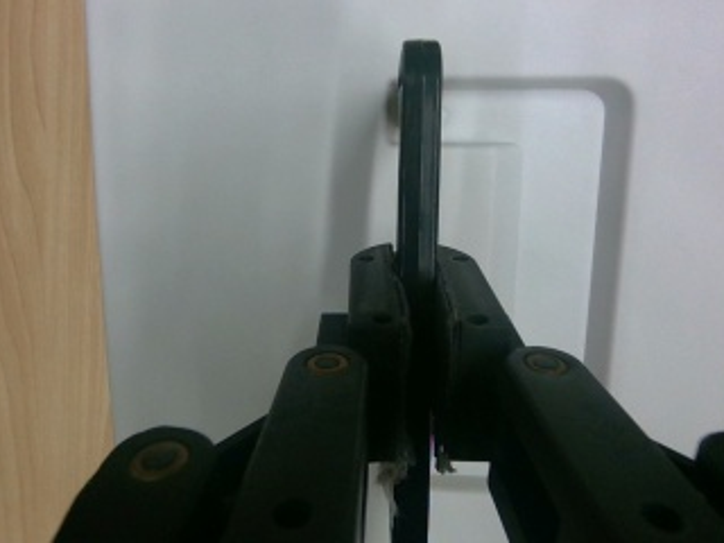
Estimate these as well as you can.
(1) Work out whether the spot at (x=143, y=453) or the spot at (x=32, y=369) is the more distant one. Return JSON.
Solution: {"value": "spot at (x=32, y=369)"}
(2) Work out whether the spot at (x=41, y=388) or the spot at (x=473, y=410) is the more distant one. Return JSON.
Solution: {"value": "spot at (x=41, y=388)"}
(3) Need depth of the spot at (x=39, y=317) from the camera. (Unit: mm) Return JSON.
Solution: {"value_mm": 322}
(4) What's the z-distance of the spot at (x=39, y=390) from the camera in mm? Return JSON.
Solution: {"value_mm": 329}
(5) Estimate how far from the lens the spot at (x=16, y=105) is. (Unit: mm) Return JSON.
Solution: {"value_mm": 305}
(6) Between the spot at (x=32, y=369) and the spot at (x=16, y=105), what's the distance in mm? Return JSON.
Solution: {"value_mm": 172}
